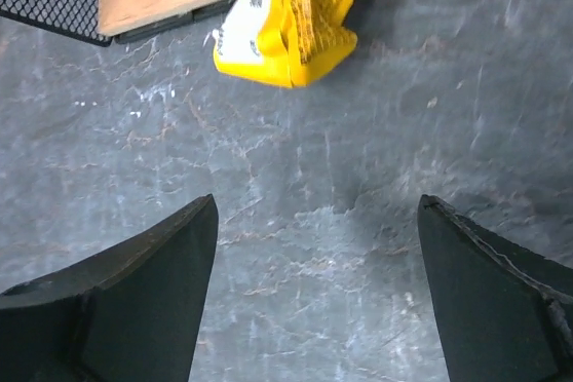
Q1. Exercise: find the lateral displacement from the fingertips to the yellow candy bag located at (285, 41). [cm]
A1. 1.1 to the left

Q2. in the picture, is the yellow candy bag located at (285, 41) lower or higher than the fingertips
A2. higher

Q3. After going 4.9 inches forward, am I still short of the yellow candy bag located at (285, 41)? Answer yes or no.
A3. no

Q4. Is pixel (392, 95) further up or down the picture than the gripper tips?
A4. up

